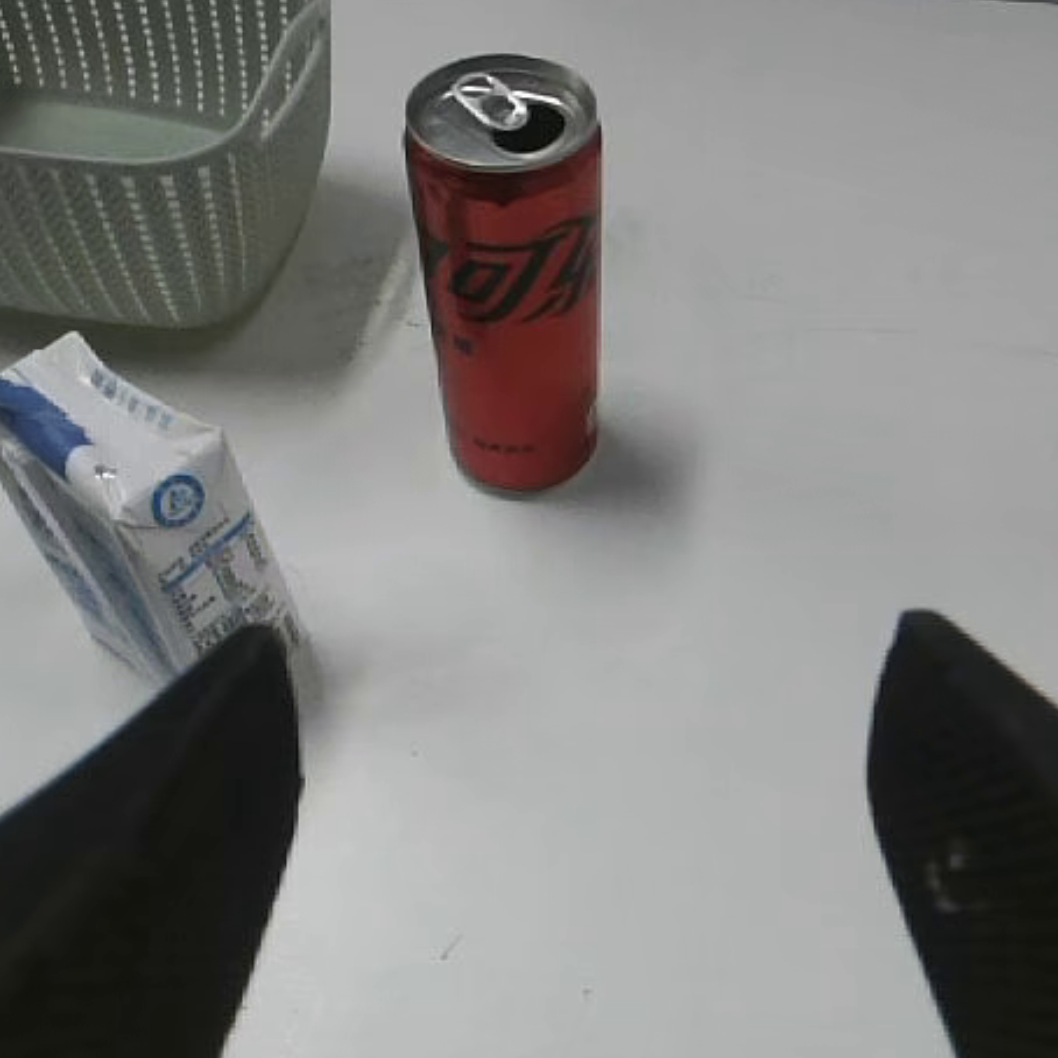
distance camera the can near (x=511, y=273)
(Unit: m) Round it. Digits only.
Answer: 0.32
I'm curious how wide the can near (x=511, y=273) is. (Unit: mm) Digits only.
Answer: 52
